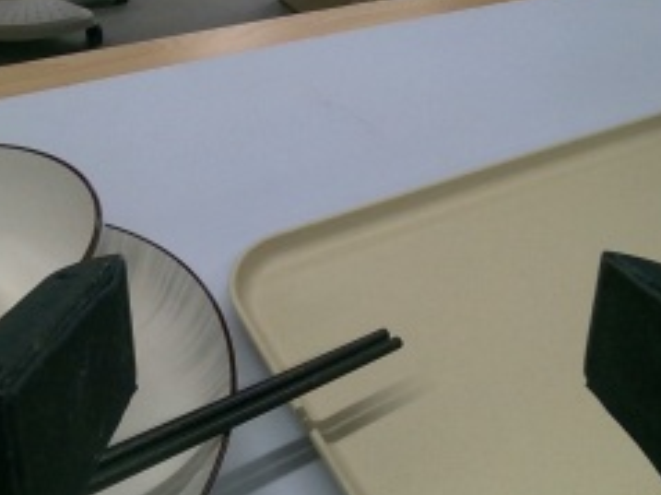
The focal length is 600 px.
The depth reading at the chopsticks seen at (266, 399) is seven inches.
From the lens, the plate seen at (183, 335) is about nine inches away.
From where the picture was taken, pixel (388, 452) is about eight inches away.
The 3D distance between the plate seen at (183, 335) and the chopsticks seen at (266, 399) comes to two inches.
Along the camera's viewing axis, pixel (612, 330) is four inches out.
